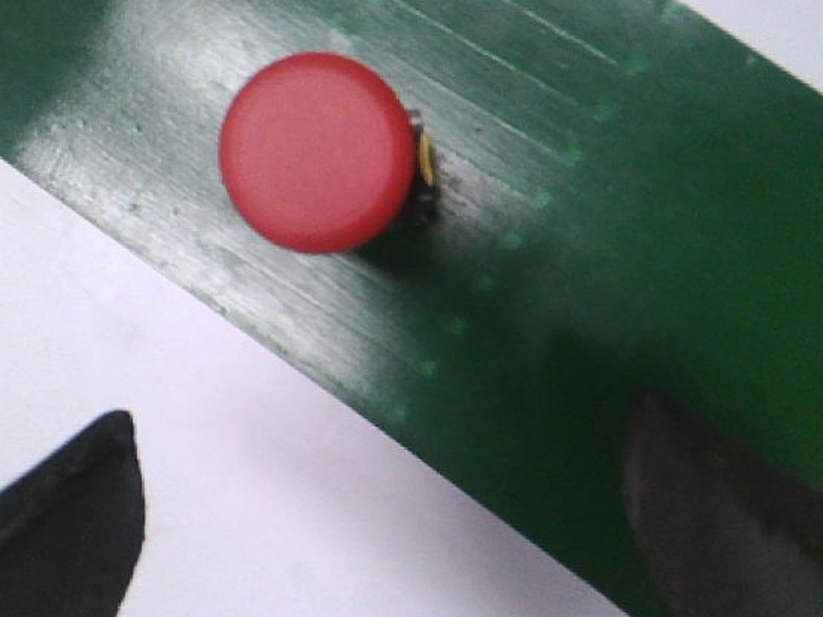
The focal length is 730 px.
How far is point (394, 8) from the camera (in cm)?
20.3
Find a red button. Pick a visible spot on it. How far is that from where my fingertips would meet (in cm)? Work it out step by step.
Where the fingertips would meet: pixel (389, 459), depth: about 11.7 cm
Red button: pixel (318, 149), depth: about 12.1 cm
Ahead = object depth - fingertip depth = 12.1 - 11.7 = 0.4 cm
Right of the fingertips: about -1.2 cm
Down from the fingertips: about -5.0 cm
Distance = sqrt(ahead^2 + right^2 + down^2) = sqrt(0.4^2 + (-1.2)^2 + (-5.0)^2) = 5.2 cm
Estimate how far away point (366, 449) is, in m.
0.28
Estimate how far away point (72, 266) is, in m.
0.29
